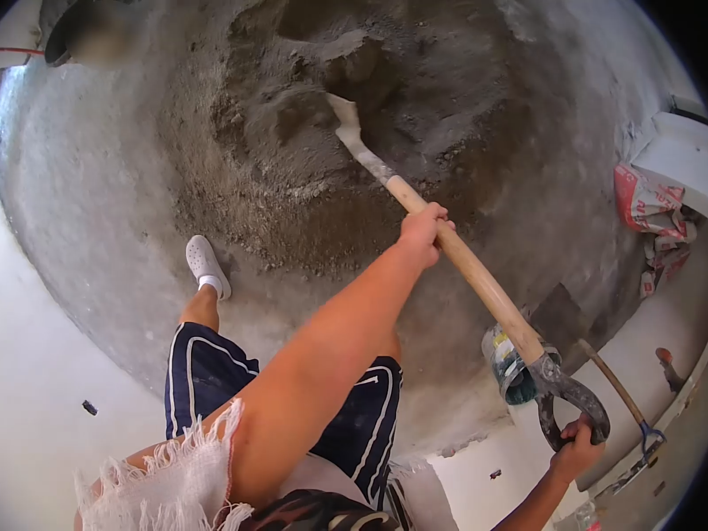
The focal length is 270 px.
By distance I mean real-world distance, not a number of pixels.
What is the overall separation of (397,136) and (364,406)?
0.739 m

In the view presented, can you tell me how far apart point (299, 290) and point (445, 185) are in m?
0.634

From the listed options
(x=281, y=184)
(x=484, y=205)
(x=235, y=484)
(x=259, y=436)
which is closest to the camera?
(x=235, y=484)

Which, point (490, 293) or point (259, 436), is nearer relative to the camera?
point (259, 436)

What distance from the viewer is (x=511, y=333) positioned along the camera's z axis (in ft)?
1.083

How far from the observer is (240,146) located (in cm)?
68.6

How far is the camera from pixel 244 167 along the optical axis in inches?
27.14

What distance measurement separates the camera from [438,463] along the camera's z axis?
159.0cm

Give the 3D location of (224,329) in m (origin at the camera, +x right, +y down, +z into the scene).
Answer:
(-0.561, 0.278, 1.063)

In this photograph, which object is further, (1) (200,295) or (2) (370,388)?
(1) (200,295)

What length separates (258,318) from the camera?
104.0cm

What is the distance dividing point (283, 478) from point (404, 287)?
270 mm

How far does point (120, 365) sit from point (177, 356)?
1.344 meters

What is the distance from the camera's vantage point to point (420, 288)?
101.0 centimetres

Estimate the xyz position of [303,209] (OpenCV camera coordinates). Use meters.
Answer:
(-0.135, -0.154, 0.721)

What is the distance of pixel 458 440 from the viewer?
1.537 meters

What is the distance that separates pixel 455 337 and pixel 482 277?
0.916m

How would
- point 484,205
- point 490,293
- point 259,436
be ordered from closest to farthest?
point 259,436 → point 490,293 → point 484,205

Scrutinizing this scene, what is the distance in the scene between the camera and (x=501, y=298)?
1.170 ft

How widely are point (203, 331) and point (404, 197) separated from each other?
1.817ft

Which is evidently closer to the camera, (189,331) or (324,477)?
(324,477)

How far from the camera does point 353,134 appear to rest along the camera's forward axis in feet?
1.926

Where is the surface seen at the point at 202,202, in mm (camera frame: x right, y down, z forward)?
(-517, -229, 818)
